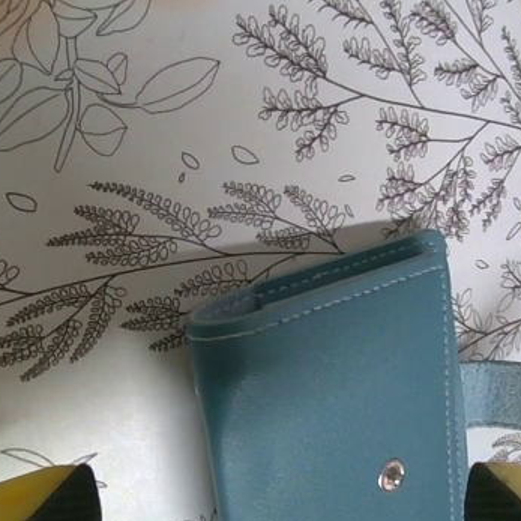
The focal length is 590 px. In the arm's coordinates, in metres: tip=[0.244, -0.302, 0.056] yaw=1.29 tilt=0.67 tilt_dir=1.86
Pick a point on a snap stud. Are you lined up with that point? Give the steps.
Snap stud: at (394, 476)
Spot straight below the gripper: (208, 440)
Error right in the picture ≈ 0.051 m
Error up in the picture ≈ -0.022 m
Picture right, in the arm's axes = (cos(yaw), sin(yaw)) = (cos(1.29), sin(1.29)) = (0.277, 0.961)
Picture up, in the arm's axes = (-sin(yaw), cos(yaw)) = (-0.961, 0.277)
Move = error right × picture right + error up × picture up = 0.051 × (0.277, 0.961) + (-0.022) × (-0.961, 0.277) = (0.035, 0.043) m
Target = tip + move = (0.244, -0.302) + (0.035, 0.043) = (0.279, -0.259) m
Distance to move = √(0.035² + 0.043²) = 0.055 m
Lined up (within 0.02 m)? 0.055 ≥ 0.02, so no
